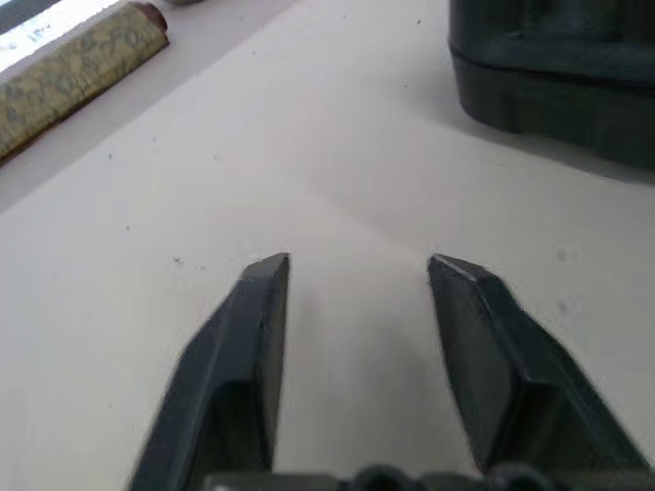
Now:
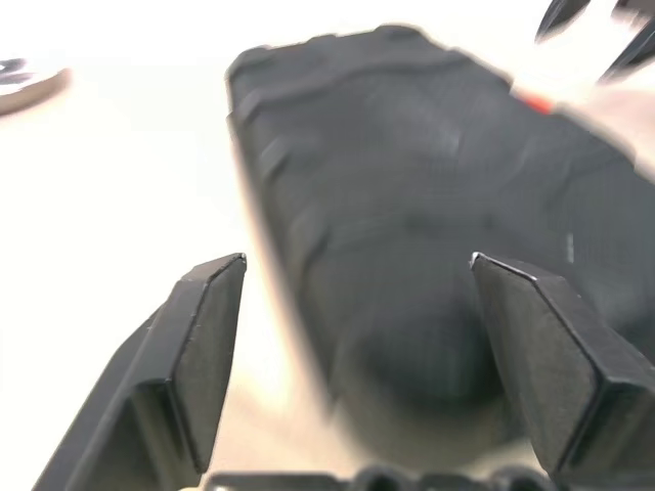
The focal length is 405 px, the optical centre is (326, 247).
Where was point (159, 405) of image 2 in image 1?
on the gripper
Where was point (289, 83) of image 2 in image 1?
out of view
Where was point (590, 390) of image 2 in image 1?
on the gripper
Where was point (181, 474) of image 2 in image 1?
on the gripper
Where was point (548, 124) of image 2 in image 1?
out of view
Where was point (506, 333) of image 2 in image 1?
on the gripper
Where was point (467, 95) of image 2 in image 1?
out of view
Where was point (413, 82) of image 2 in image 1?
out of view
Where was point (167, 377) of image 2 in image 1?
on the gripper
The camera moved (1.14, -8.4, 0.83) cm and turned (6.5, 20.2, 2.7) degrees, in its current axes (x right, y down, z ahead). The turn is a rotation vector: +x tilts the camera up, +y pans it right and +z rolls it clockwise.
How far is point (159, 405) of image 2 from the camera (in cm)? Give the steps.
Match in image 1: it moves with the camera, so can't triangulate
Estimated depth: about 6.0 cm
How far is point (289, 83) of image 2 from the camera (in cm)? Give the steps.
Match in image 1: out of view, so can't triangulate
Estimated depth: about 21.9 cm
